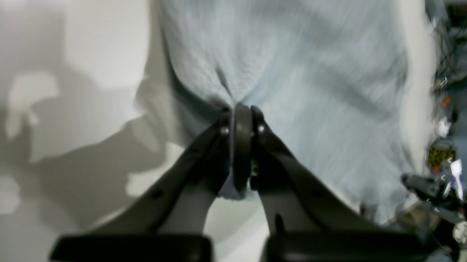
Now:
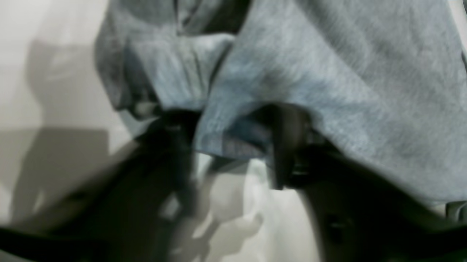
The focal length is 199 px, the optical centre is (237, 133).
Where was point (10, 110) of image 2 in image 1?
[72, 143]
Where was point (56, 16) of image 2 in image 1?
[95, 79]
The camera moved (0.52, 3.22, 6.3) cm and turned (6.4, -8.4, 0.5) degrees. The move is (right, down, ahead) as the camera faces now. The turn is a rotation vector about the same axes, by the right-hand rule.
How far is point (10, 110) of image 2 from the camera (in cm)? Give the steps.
Same point in image 1: (72, 143)
Lens distortion: too large to triangulate
Depth ≈ 8.0 cm
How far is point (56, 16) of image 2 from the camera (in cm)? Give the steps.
Same point in image 1: (95, 79)
Lens distortion: too large to triangulate
Depth ≈ 8.6 cm
